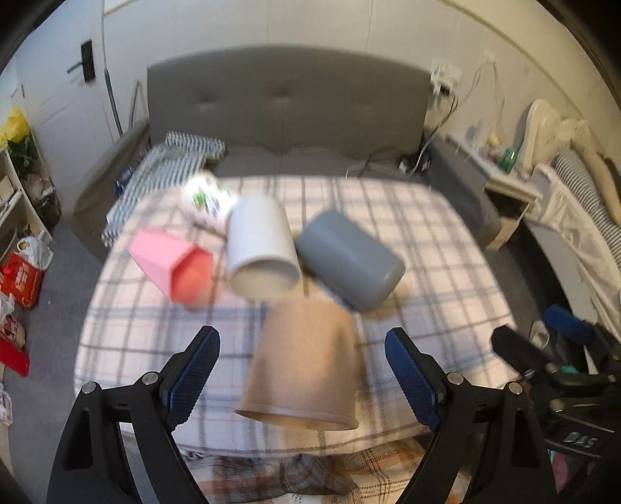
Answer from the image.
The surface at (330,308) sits 0.164 meters from the camera.
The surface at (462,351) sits 0.220 meters from the camera.
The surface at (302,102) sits 0.736 meters from the camera.
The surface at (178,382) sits 0.064 meters from the camera.
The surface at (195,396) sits 0.074 meters from the camera.
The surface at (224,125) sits 0.782 meters from the camera.
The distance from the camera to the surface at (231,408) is 0.178 meters.
